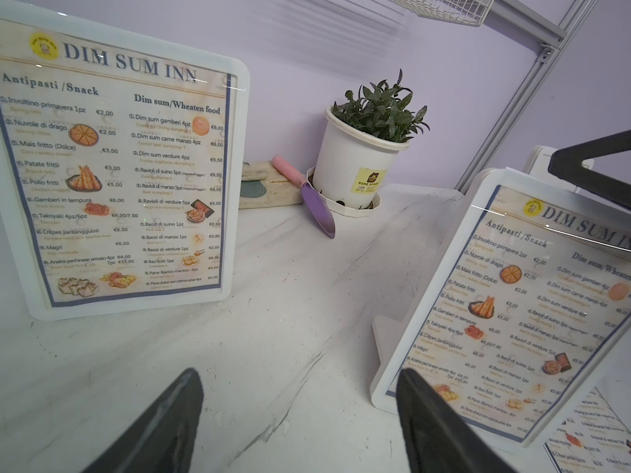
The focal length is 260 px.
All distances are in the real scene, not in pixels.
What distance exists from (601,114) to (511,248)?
2.300 feet

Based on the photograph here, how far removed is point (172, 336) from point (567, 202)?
13.06 inches

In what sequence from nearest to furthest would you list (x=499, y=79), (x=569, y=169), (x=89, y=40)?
(x=89, y=40) → (x=569, y=169) → (x=499, y=79)

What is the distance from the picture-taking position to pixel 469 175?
0.861 meters

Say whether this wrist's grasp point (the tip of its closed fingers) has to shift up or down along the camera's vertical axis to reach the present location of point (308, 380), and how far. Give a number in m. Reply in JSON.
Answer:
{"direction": "down", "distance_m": 0.082}

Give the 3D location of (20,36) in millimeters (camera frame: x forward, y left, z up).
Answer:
(145, 173, 110)

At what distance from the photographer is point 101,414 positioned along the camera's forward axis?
0.625 ft

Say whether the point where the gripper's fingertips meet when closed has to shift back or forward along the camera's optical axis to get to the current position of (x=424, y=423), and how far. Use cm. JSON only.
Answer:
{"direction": "back", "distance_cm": 1.8}

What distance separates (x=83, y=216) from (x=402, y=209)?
1.857 feet

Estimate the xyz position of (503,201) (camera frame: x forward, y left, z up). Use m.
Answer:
(0.190, -0.129, 0.023)

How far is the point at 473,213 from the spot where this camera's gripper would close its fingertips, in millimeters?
165

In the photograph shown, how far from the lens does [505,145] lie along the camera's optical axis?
79.0 cm

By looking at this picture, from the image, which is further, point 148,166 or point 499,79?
point 499,79

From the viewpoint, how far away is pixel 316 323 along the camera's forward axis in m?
0.311

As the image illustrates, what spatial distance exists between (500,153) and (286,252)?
761 millimetres

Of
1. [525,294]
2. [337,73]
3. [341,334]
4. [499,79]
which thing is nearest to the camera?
[525,294]

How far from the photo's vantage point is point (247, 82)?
20.8cm

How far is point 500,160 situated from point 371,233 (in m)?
0.571

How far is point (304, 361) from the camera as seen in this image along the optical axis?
0.890 ft

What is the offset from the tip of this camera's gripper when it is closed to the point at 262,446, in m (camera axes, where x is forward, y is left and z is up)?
(0.113, 0.038, -0.106)

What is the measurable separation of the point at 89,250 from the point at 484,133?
36.82 inches

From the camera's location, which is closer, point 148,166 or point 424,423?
point 424,423

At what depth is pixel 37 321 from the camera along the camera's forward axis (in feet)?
0.720

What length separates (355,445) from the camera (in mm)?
230

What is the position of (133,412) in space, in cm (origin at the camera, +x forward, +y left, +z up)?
(19.7, 14.0, -12.6)

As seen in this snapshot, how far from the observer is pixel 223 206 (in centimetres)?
24.5

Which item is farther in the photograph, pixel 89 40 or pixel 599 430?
pixel 599 430
